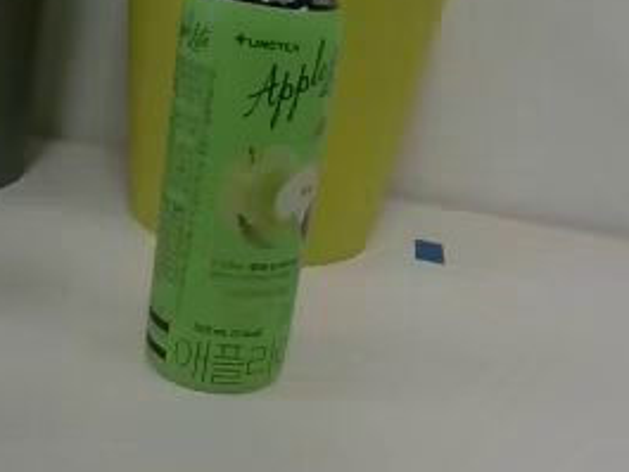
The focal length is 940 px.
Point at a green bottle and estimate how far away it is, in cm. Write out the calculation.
Location: (257, 55)
Edge pixels: (172, 115), (323, 137)
Span in pixels = √((323 − 172)² + (137 − 115)²) = 153 px
Physical span ≈ 5.9 cm
Distance from the camera = focal length × physical span ÷ span in pixels = 940 × 5.9 ÷ 153 = 36.2 cm
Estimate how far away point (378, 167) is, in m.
0.55
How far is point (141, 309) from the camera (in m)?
0.47
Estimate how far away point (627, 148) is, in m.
0.67
